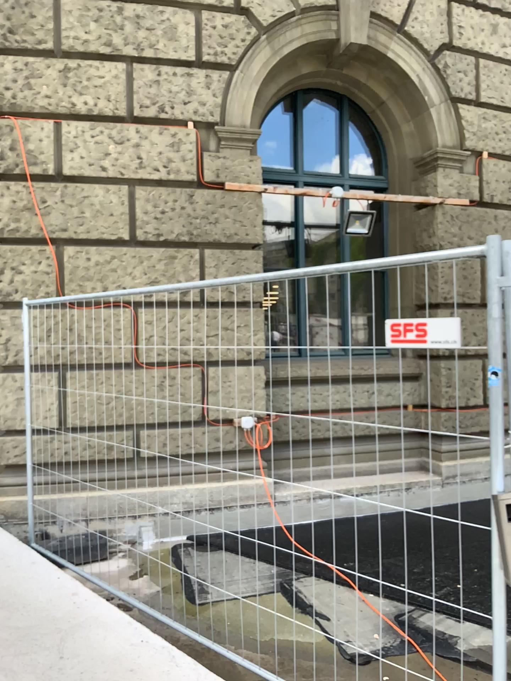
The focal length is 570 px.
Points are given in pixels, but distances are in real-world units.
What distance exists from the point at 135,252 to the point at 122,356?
2.84 ft

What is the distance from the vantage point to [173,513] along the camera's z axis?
4.75 m

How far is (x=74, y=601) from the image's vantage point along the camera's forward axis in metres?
3.17

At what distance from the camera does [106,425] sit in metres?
4.72

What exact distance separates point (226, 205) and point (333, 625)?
330cm

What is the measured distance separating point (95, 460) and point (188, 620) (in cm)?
174

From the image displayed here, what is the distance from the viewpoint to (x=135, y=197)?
475cm

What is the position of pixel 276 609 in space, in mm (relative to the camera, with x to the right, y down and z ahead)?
(122, 1638, 3453)

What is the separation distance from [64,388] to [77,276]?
914mm

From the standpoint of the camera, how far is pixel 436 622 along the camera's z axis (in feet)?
10.1

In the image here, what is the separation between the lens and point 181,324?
4734 millimetres

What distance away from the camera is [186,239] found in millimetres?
4832

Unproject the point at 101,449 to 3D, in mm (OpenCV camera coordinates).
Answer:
(-1282, 917, 4711)

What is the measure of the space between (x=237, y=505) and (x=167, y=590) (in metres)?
1.15

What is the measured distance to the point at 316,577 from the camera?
388cm

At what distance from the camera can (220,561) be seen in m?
4.13

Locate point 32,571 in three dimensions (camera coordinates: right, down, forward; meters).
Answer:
(-1.38, 1.43, 3.51)

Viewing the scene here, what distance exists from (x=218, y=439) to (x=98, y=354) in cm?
123
